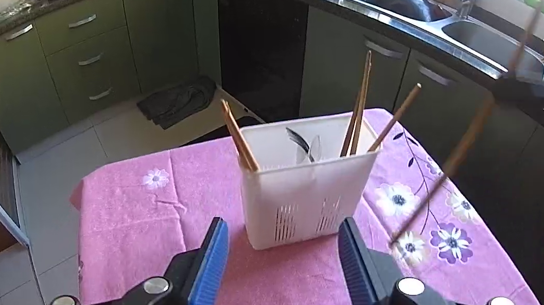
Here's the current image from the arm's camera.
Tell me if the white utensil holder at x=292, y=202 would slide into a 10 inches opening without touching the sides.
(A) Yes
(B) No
(A) Yes

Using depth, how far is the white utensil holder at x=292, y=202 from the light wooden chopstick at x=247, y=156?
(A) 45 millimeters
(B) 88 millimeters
(B) 88 millimeters

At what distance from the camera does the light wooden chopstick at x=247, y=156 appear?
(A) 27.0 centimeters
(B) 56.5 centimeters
(A) 27.0 centimeters

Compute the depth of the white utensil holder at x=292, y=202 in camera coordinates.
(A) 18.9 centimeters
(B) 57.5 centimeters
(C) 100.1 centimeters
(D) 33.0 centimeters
(D) 33.0 centimeters

